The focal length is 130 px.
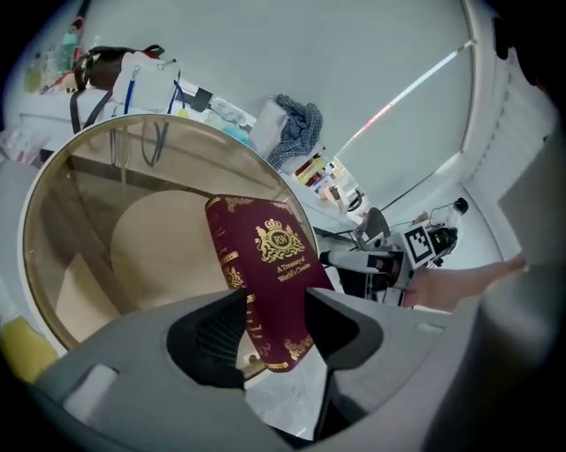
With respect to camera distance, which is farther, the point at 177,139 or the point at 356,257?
the point at 177,139

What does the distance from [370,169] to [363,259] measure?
4.132ft

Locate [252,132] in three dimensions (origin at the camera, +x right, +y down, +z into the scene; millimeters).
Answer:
(-141, -428, 547)

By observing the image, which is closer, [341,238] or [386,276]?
[386,276]

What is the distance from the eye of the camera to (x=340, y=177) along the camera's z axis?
103.7cm

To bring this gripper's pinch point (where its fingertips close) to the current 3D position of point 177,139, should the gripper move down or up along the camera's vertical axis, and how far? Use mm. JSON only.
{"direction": "up", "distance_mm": 340}

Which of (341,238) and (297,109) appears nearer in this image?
(297,109)

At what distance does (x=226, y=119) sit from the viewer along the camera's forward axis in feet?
1.48

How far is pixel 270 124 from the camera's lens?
510 millimetres

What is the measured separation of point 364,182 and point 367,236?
1.914ft

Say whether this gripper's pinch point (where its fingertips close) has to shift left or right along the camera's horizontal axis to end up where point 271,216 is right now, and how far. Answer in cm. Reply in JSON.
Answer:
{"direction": "left", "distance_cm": 2.6}

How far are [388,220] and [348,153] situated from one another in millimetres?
1673

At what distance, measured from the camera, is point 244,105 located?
50.1 centimetres

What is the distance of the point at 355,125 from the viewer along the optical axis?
2.246ft

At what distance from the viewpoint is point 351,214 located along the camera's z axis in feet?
4.48

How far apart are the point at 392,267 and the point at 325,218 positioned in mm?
1047

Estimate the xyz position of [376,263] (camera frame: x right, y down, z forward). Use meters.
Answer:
(0.143, 0.061, 0.175)

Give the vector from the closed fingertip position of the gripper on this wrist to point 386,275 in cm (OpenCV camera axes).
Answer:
(15.9, 3.0, 6.4)

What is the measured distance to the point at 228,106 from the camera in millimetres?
446

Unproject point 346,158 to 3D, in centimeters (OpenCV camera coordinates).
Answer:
(48.8, -50.5, 90.9)

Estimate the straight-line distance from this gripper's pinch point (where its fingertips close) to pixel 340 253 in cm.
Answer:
12.5

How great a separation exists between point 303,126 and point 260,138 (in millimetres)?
202

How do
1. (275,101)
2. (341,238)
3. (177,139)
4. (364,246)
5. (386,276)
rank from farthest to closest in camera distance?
(341,238), (364,246), (275,101), (177,139), (386,276)

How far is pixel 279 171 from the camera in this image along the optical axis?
66.6 cm

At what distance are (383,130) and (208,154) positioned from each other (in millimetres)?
1153

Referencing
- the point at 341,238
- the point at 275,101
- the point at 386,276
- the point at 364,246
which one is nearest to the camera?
the point at 386,276

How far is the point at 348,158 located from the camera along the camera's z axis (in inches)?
35.92
